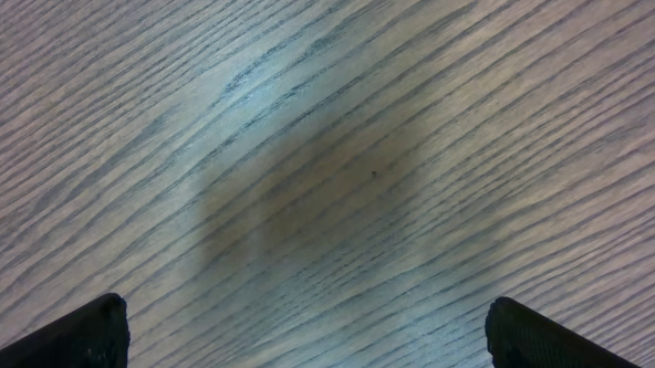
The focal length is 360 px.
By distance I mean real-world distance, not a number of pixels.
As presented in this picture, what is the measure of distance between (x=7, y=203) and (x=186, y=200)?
8.5 centimetres

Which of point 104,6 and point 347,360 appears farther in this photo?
point 347,360

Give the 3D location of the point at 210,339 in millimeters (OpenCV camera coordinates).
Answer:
(-60, 79, 180)

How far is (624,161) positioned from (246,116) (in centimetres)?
18.3

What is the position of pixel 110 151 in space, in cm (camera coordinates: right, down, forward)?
(-10.1, -1.5, 16.3)

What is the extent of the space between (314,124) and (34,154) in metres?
0.131

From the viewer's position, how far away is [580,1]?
0.538 ft

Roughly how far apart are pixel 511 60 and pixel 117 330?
184 millimetres

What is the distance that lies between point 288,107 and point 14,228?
0.144 m

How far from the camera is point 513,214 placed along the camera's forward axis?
0.178 metres

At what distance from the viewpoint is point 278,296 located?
0.586ft

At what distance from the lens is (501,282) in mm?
183

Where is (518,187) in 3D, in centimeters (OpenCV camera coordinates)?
(9.2, 0.2, 17.6)

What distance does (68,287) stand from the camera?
17.2cm

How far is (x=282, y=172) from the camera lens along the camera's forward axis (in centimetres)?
16.9

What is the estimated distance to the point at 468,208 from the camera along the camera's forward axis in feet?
0.579

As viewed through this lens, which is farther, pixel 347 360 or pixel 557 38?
pixel 347 360

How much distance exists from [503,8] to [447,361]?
0.175m

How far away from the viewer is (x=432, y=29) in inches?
6.40

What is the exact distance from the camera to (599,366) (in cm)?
6.2
